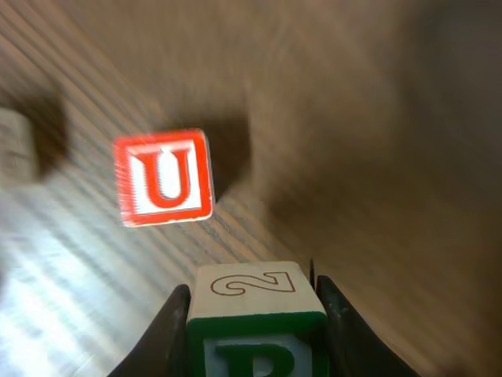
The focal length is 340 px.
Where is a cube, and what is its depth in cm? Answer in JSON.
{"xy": [255, 317], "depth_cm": 7.2}
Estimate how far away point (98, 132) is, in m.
0.139
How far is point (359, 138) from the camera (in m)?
0.147
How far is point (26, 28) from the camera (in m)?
0.134
